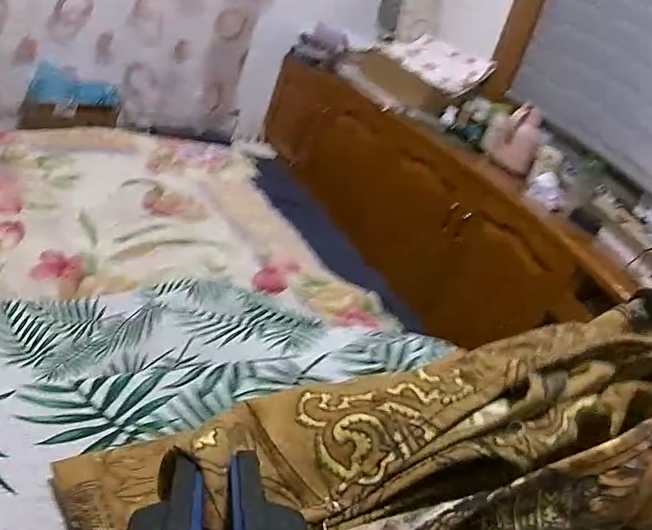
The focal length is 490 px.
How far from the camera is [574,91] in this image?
1568 millimetres

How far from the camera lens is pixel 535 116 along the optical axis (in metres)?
1.513

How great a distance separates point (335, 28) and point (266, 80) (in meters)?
0.385

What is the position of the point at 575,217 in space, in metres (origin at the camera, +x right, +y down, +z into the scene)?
(0.791, -0.174, 1.418)

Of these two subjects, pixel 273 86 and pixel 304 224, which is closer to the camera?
pixel 304 224

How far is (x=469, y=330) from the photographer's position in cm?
139.4

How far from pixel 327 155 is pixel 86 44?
0.996 meters

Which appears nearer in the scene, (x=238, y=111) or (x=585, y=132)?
(x=585, y=132)

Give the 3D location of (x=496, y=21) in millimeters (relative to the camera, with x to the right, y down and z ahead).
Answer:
(713, -968, 1711)

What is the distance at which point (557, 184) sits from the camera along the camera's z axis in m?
1.444

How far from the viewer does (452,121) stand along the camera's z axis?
1700 millimetres

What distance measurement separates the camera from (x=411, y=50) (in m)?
1.799

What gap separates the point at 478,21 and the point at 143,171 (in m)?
1.477

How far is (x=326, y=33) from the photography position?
1894 millimetres

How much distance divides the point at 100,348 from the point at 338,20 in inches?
78.19

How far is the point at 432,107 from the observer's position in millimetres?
1659

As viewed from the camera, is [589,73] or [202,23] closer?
[589,73]
